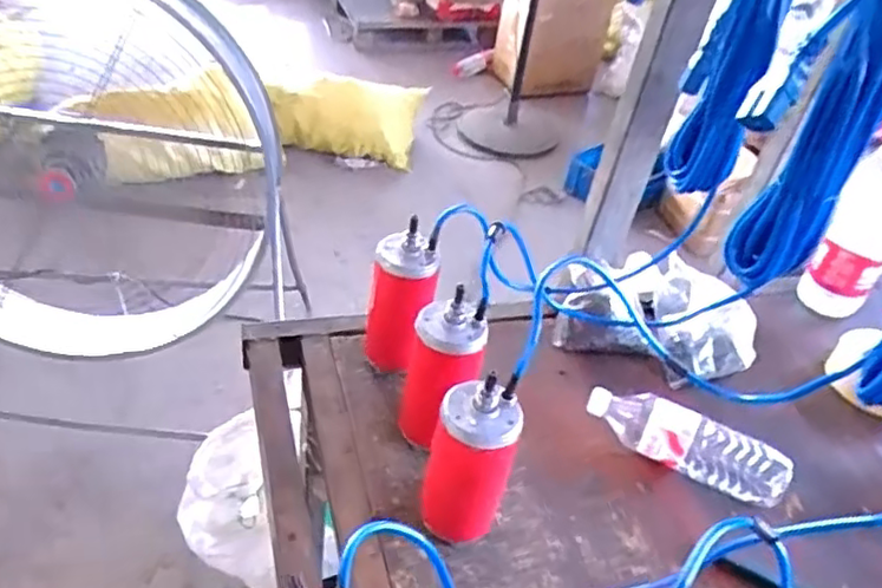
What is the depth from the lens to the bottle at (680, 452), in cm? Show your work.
Opposite edges: (589, 396), (789, 487)
Actual span across the view ≈ 25.9 cm
Apparent span = √((789 - 589)² + (487 - 396)²) = 220 px
Focal length ≈ 730 px
Distance from the camera = focal length · actual span / apparent span = 730 · 25.9 / 220 = 85.9 cm
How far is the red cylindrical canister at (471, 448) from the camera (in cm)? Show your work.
Opposite edges: (493, 372), (451, 544)
Actual span across the view ≈ 17.3 cm
Apparent span = √((493 - 451)² + (544 - 372)²) = 177 px
Distance from the camera = focal length · actual span / apparent span = 730 · 17.3 / 177 = 71.4 cm
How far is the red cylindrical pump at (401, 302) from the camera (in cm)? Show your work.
Opposite edges: (414, 214), (394, 372)
Actual span across the view ≈ 19.5 cm
Apparent span = √((414 - 394)² + (372 - 214)²) = 159 px
Distance from the camera = focal length · actual span / apparent span = 730 · 19.5 / 159 = 89.5 cm
